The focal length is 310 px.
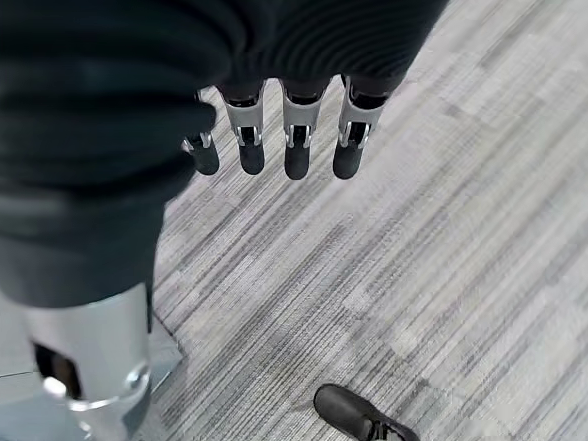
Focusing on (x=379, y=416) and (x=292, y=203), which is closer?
(x=379, y=416)

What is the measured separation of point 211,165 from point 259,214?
0.476 meters

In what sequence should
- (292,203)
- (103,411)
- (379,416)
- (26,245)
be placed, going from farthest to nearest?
(292,203) > (379,416) > (103,411) > (26,245)

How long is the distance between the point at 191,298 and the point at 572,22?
969 mm

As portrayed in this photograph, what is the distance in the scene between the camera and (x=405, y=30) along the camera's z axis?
85 millimetres

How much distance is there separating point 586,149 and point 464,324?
40.1 centimetres

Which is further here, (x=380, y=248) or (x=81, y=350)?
(x=380, y=248)

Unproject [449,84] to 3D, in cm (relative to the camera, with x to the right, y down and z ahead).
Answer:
(31.7, -27.7, 69.3)

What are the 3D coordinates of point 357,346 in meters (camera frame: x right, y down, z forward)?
(0.114, 0.226, 0.560)

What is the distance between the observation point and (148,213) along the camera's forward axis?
6.2cm

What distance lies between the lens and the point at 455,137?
65.8 cm

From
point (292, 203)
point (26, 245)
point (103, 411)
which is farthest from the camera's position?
point (292, 203)

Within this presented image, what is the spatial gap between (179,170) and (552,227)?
70.9 cm

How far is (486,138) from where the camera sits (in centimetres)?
65.0

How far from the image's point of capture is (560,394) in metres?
0.511

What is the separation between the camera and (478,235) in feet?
1.961

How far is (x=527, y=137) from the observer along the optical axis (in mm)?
643

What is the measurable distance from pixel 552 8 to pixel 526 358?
28.28 inches

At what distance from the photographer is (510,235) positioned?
0.592m

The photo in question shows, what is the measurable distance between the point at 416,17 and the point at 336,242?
0.549 m

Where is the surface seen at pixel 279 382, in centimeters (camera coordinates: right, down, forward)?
(-2.6, 29.4, 55.4)

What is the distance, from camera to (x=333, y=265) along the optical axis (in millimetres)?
607

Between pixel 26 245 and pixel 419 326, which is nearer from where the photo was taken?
pixel 26 245
